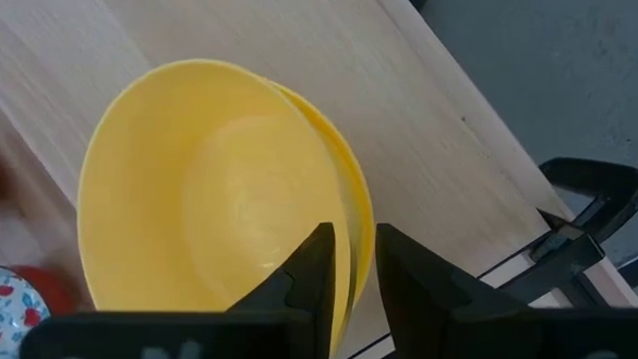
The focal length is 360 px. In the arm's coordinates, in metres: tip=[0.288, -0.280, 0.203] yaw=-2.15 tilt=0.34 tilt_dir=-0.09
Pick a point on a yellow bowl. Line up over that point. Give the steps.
Yellow bowl: at (212, 187)
Spot straight below the gripper: (365, 206)
Gap right in the image ≈ -0.065 m
Gap up in the image ≈ 0.011 m
Image right, in the arm's axes = (cos(yaw), sin(yaw)) = (cos(-2.15), sin(-2.15)) = (-0.547, -0.837)
Image up, in the arm's axes = (-sin(yaw), cos(yaw)) = (0.837, -0.547)
Move = gap right × image right + gap up × image up = -0.065 × (-0.547, -0.837) + 0.011 × (0.837, -0.547) = (0.045, 0.048) m
New position = tip + move = (0.288, -0.280) + (0.045, 0.048) = (0.333, -0.232) m
Distance to move = √(0.045² + 0.048²) = 0.066 m
Lined up already (within 0.02 m)? 0.066 ≥ 0.02, so no
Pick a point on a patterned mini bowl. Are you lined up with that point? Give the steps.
Patterned mini bowl: at (17, 292)
Spot straight below the gripper: (365, 206)
Gap right in the image ≈ -0.360 m
Gap up in the image ≈ -0.118 m
Image right, in the arm's axes = (cos(yaw), sin(yaw)) = (cos(-2.15), sin(-2.15)) = (-0.547, -0.837)
Image up, in the arm's axes = (-sin(yaw), cos(yaw)) = (0.837, -0.547)
Move = gap right × image right + gap up × image up = -0.360 × (-0.547, -0.837) + (-0.118) × (0.837, -0.547) = (0.098, 0.366) m
New position = tip + move = (0.288, -0.280) + (0.098, 0.366) = (0.386, 0.086) m
Distance to move = √(0.098² + 0.366²) = 0.379 m
Lined up (within 0.02 m)? 0.379 ≥ 0.02, so no
